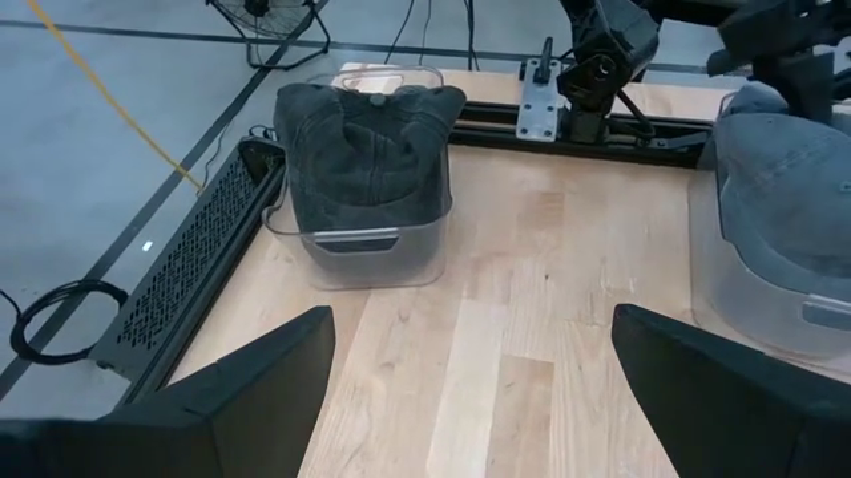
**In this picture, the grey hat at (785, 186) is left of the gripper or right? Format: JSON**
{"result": "right"}

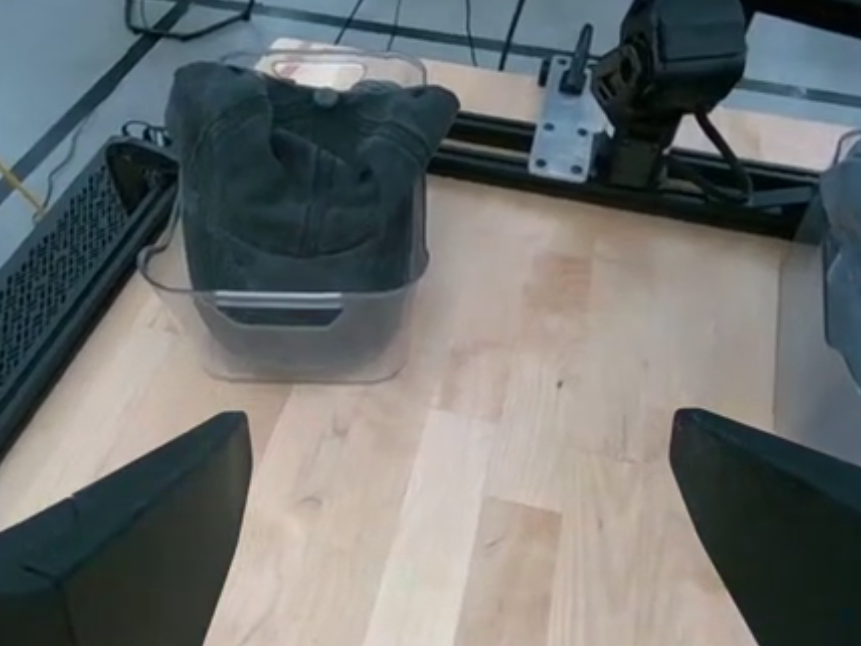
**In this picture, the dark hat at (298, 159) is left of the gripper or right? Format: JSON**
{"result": "left"}

